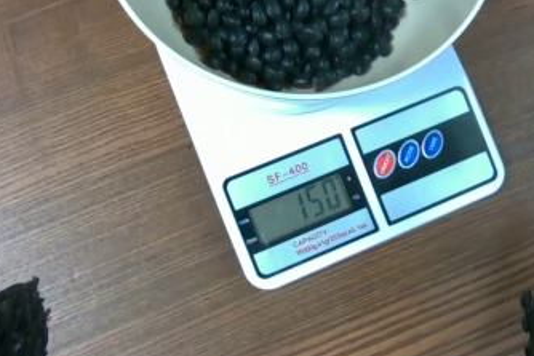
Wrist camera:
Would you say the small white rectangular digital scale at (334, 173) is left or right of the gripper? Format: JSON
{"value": "right"}
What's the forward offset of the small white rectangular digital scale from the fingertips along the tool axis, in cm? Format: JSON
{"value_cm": 16.6}
